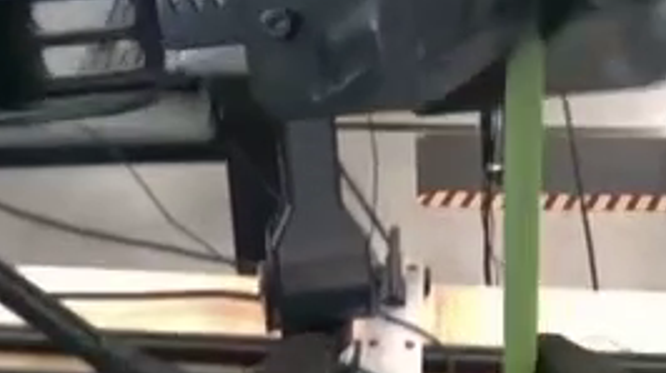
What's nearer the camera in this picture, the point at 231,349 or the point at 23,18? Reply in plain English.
Going with the point at 23,18.
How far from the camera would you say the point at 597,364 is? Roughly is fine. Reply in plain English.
Maybe 0.09 m.
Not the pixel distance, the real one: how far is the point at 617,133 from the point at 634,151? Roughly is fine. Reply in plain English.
They're about 0.13 m apart.
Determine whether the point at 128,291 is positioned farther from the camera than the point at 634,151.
nope
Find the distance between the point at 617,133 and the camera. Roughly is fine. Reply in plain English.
I'd estimate 2.89 m.
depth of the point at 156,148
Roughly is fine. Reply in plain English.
0.94 m from the camera.
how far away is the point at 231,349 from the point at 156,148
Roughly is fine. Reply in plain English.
Approximately 0.34 m.
